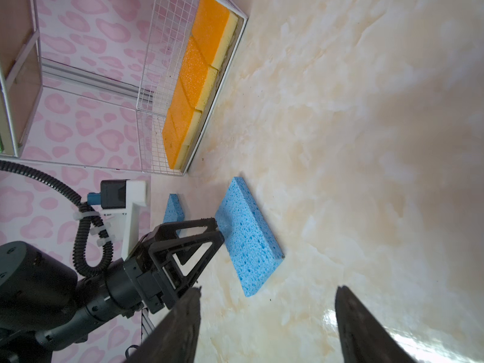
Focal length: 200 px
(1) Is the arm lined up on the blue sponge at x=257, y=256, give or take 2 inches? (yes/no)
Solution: no
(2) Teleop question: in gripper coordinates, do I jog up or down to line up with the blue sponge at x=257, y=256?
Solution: down
